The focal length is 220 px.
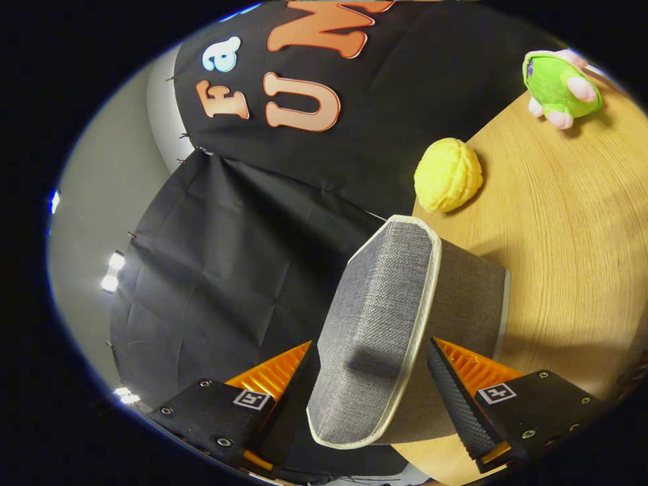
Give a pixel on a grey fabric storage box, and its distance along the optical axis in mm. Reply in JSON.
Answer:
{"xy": [470, 298], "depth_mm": 172}

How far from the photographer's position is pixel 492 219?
0.27 metres

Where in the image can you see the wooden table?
[581, 243]

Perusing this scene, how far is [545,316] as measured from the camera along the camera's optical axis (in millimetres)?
123

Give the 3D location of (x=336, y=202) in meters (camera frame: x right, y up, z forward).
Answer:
(0.053, 0.216, 1.008)

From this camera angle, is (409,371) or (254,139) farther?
(254,139)

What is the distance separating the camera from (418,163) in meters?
0.69

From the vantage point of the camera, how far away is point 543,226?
16.7 cm

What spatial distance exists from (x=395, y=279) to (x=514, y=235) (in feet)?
0.69

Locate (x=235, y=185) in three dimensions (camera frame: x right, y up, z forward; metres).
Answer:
(-0.485, 0.343, 1.083)

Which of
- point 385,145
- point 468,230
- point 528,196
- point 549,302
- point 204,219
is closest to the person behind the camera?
point 549,302

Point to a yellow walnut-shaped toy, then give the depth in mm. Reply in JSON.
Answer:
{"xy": [447, 174], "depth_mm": 321}

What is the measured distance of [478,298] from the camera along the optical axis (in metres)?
0.17

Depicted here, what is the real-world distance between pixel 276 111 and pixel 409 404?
0.97 metres

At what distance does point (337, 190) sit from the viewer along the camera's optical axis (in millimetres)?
1037

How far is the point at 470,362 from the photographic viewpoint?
0.282 ft

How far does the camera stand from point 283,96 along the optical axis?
2.022ft

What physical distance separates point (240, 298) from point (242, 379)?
0.87m

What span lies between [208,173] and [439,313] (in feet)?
4.57
